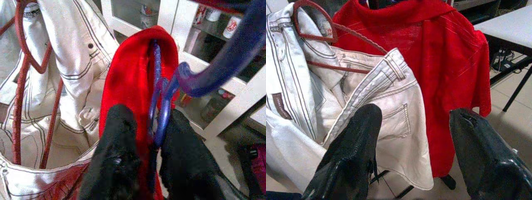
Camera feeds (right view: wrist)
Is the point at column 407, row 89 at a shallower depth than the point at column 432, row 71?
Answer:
yes
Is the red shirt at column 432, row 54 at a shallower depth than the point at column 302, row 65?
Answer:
no
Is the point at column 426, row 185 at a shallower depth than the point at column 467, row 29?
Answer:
no
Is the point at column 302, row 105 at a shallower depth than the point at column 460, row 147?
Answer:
no
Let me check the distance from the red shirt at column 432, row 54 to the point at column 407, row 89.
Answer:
about 12.9 cm
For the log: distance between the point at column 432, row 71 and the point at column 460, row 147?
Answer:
about 32.4 cm
